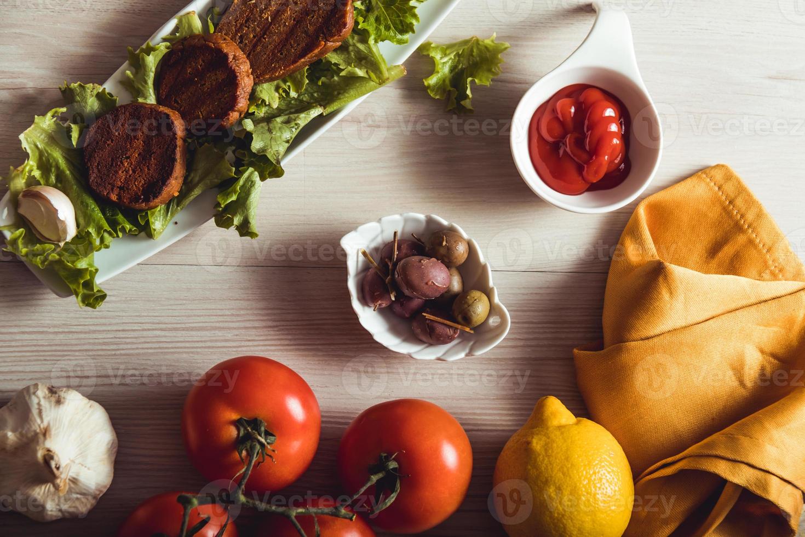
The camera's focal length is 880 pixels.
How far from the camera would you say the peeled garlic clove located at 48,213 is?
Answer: approximately 423mm
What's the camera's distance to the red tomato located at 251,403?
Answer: approximately 417mm
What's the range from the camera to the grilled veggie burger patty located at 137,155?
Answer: approximately 440mm
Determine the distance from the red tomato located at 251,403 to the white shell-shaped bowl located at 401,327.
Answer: approximately 92mm
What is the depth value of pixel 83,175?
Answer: approximately 444mm
